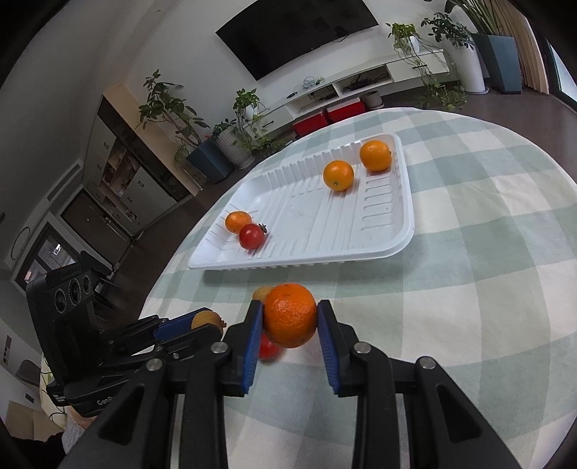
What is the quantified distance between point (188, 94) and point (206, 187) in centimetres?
119.6

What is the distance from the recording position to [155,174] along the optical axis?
253.3 cm

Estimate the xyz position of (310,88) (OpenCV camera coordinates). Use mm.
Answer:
(168, -1312, 1432)

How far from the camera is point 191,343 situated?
0.13m

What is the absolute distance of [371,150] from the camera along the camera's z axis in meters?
0.20

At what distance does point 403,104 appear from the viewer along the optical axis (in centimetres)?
119.9

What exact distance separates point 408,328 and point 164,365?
0.12 metres

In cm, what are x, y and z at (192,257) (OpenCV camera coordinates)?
(-12.0, 0.7, 25.7)

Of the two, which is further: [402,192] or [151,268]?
[151,268]

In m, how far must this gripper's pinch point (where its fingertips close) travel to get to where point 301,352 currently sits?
0.03

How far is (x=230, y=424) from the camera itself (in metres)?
0.12

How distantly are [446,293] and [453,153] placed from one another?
0.16m

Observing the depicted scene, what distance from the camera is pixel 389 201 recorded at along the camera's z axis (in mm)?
176

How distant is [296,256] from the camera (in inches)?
6.02

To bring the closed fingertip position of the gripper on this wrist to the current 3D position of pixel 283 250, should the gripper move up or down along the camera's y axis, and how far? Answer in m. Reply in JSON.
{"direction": "up", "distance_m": 0.037}

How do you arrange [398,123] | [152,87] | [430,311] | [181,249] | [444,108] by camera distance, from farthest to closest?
1. [152,87]
2. [444,108]
3. [181,249]
4. [398,123]
5. [430,311]

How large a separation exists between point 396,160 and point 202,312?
212 millimetres

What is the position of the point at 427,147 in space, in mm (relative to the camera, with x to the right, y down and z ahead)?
(152, -115, 191)

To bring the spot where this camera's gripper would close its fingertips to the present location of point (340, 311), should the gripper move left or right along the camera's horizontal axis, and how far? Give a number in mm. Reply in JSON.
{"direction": "right", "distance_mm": 33}

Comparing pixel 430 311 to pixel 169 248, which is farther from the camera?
pixel 169 248

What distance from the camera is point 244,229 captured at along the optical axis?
0.23m

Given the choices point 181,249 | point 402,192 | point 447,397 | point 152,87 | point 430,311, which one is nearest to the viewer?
point 447,397

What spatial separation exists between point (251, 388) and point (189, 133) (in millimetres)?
2491

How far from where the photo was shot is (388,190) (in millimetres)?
185

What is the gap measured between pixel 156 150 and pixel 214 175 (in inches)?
36.25

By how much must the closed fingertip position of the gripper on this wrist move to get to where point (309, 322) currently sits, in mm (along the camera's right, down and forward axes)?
(9, -1, -23)

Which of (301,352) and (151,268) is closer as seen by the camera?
(301,352)
